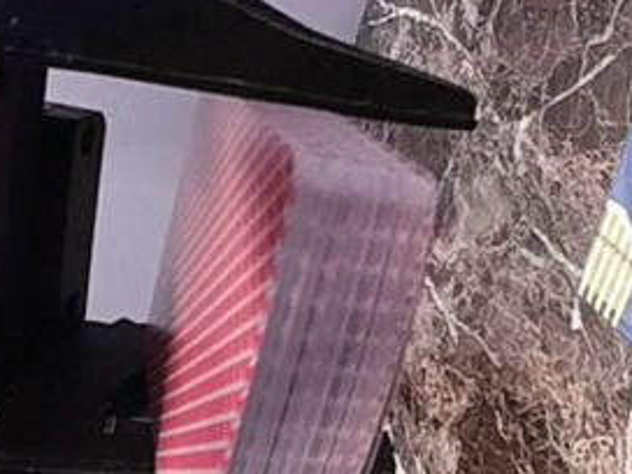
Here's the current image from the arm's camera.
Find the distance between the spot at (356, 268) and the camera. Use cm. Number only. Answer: 8.1
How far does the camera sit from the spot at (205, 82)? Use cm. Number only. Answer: 11.1
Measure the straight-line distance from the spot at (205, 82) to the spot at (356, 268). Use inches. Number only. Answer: 1.7
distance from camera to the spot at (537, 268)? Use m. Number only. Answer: 0.304
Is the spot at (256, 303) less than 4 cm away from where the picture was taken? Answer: No
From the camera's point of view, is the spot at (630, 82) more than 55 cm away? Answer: No
